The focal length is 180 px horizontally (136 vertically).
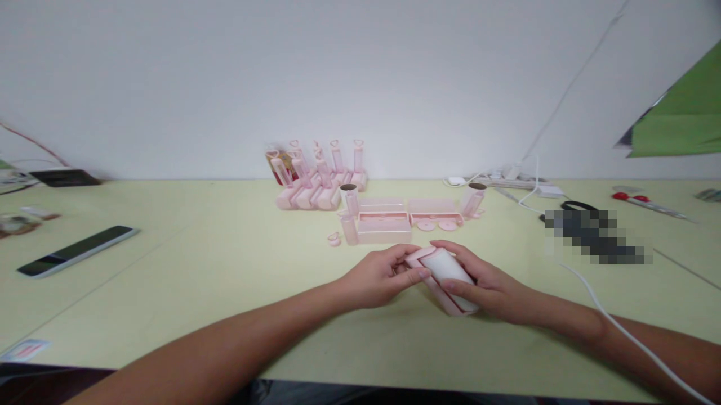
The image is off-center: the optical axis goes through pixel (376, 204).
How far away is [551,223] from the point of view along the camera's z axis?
392mm

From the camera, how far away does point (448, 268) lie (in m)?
0.24

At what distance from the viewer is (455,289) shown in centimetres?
21.9

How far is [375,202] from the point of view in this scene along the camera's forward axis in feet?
1.56

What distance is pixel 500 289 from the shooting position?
20.9 cm

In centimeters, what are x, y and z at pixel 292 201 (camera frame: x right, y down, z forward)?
(-22.2, -1.2, 48.7)

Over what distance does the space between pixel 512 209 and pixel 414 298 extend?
0.41 meters

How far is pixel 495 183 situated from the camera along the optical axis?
0.59m

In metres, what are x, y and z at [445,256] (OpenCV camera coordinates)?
(0.093, 0.091, 0.245)

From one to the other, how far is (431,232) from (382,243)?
0.373ft

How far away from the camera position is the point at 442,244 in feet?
0.83

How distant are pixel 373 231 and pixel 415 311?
187mm

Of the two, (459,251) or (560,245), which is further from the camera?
(560,245)

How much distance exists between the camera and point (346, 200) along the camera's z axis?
1.370 feet

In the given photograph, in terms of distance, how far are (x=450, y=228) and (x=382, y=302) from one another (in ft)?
0.88

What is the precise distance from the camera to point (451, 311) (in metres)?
0.25

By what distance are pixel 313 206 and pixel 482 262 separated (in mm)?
412

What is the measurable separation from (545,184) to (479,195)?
13.74 inches

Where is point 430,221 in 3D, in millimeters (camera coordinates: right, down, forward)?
(130, 51, 437)
